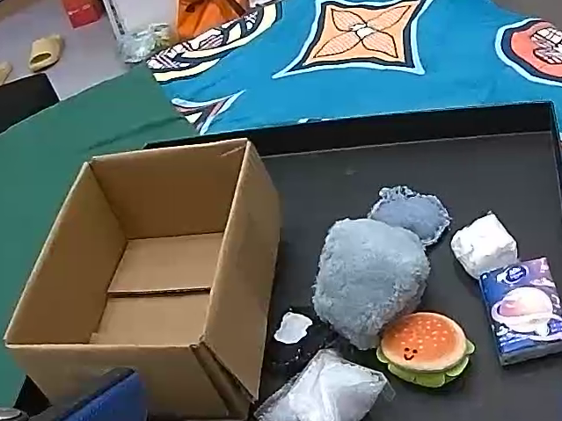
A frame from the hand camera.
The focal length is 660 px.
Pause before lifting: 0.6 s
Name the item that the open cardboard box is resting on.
A black tray
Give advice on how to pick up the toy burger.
Grip it gently around its sides so the soft toy isn't squashed.
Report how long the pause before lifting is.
The pause before lifting is 0.6 s.
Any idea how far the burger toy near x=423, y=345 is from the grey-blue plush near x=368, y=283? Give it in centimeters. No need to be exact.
about 5 cm
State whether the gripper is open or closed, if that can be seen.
Can't tell from this view
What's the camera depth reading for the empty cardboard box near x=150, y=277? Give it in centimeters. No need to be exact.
about 54 cm
